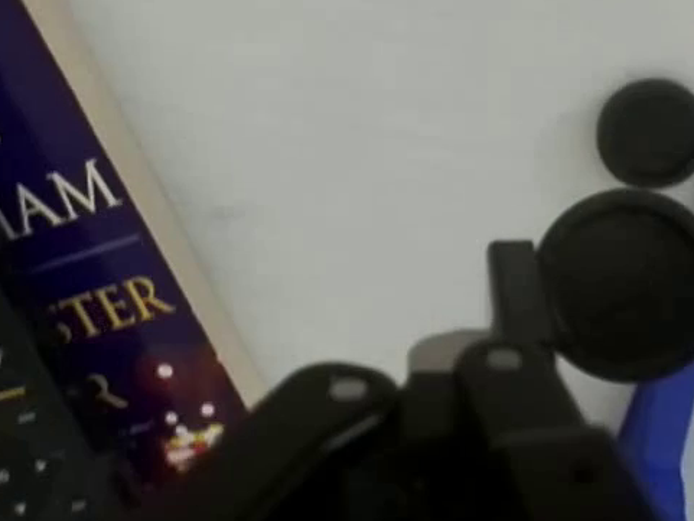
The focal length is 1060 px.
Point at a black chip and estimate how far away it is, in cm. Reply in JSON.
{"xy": [631, 266], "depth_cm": 16.4}
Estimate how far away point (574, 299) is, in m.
0.163
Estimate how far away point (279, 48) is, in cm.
29.0
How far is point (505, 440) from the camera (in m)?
0.104
